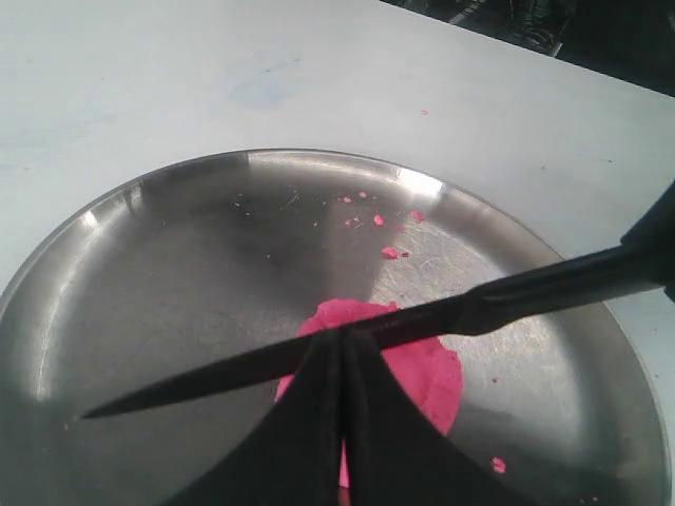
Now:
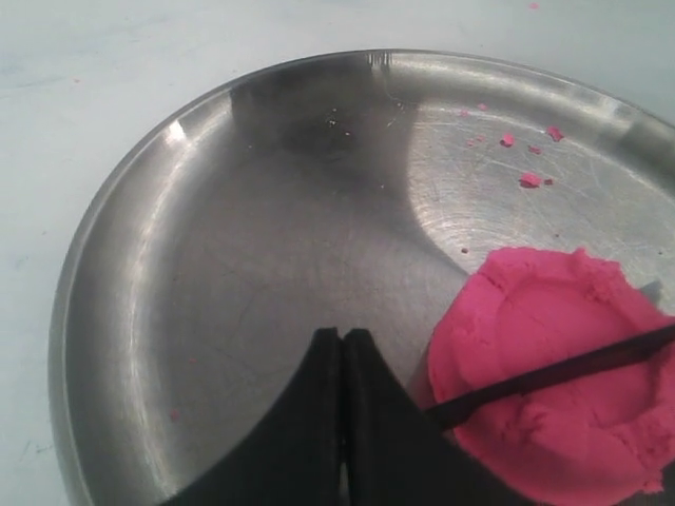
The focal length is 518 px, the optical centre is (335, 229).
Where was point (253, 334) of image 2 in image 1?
[140, 369]
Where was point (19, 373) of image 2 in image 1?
out of view
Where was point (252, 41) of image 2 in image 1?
[181, 138]
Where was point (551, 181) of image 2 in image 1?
[407, 254]
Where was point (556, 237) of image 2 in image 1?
[401, 297]
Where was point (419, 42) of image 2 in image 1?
[323, 141]
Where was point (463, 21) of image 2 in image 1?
[363, 125]
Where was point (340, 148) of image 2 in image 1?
[239, 225]
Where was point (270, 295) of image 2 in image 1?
[159, 339]
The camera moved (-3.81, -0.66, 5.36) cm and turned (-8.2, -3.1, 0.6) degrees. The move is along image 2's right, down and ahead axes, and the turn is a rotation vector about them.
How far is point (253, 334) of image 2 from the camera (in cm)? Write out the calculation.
Match in image 1: (140, 369)
Lens distortion: small
Corrected for the turn = (140, 369) rotated by (8.2, 3.1, -0.6) degrees = (177, 292)
Parallax in x = 177 - 253 = -76 px
Pixels from centre = 177 - 335 = -158 px
Depth = (focal length * move right - pixels from centre * move ahead) / parallax = (518 * (-3.81) - (-158) * 5.36) / (-76) = (-1973.58 - (-846.88)) / (-76) = -1126.7 / (-76) = 14.8 cm
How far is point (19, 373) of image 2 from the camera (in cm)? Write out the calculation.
Match in image 1: out of view, so can't triangulate
Depth ~ 13.8 cm
